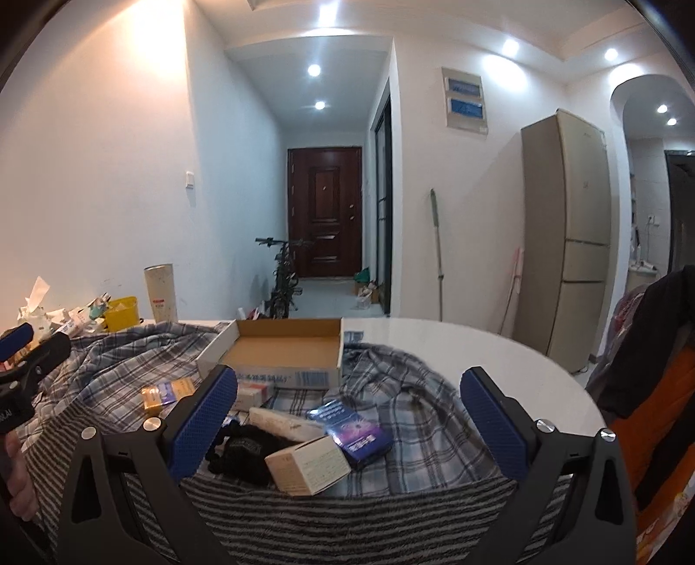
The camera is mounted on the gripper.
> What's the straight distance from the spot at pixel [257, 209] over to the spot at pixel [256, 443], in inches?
about 108.1 inches
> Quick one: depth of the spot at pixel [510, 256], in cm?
about 164.0 centimeters
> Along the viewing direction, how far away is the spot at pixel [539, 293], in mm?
about 1447 millimeters
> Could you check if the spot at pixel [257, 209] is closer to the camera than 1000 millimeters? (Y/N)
N
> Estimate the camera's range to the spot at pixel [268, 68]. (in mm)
about 1715 millimeters
